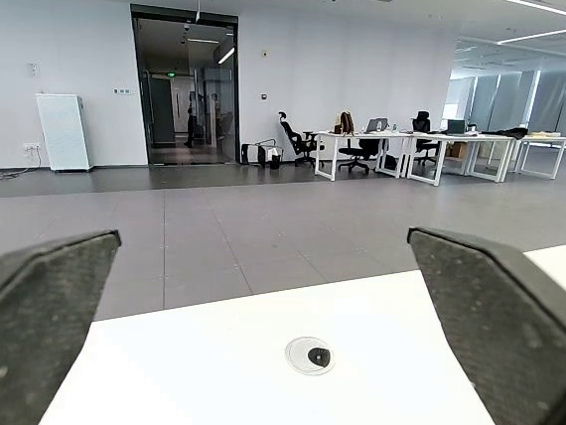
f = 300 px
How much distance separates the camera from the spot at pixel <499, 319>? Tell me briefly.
Looking through the camera, the spot at pixel <499, 319> is about 0.059 m away.

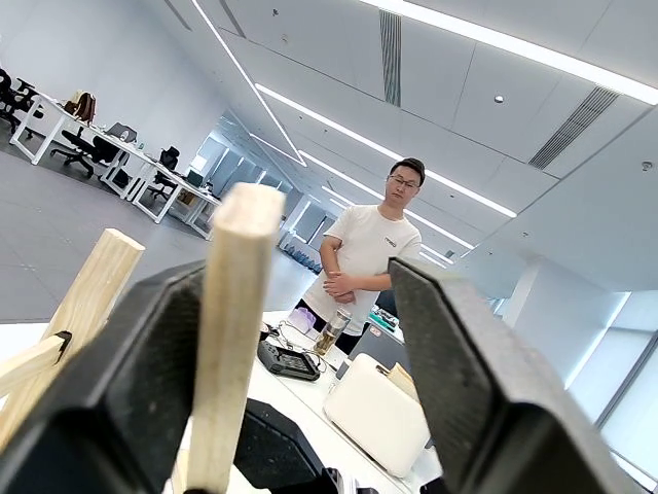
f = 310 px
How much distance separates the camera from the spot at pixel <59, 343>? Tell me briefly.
Looking through the camera, the spot at pixel <59, 343> is about 0.199 m away.

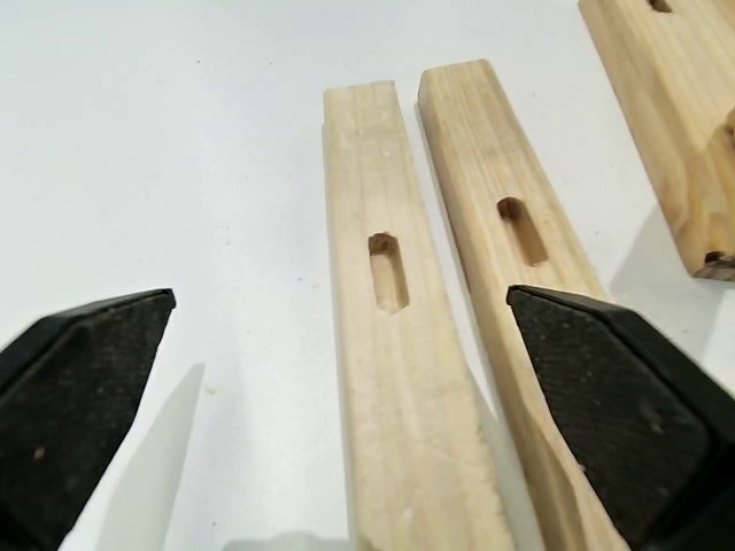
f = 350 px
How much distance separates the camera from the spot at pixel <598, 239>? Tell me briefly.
Looking through the camera, the spot at pixel <598, 239> is about 0.148 m away.

